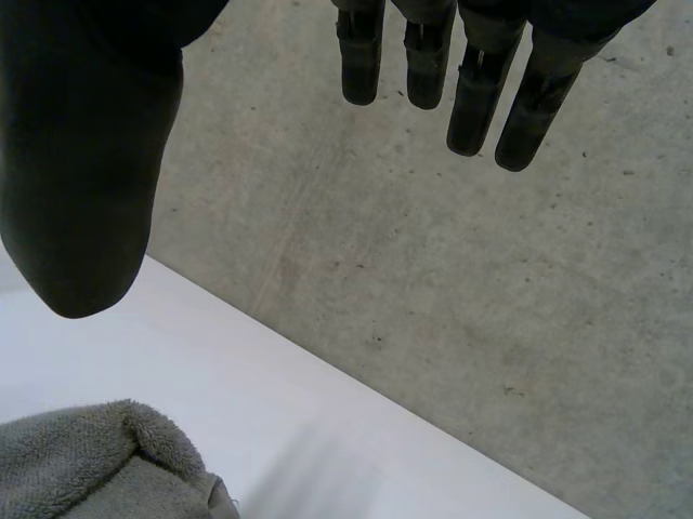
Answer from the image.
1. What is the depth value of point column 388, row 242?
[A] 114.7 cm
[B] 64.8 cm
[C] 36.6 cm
B
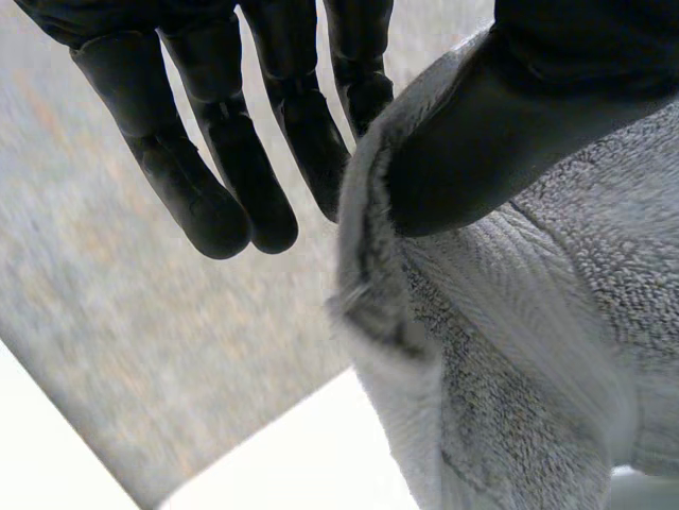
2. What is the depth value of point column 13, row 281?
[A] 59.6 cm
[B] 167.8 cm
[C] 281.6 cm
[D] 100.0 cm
A
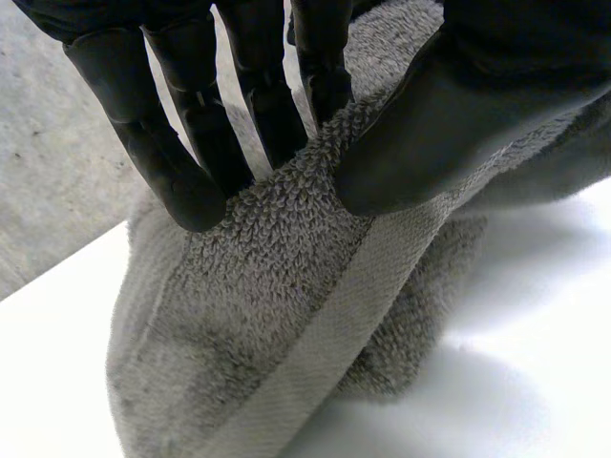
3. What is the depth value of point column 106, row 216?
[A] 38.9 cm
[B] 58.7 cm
B
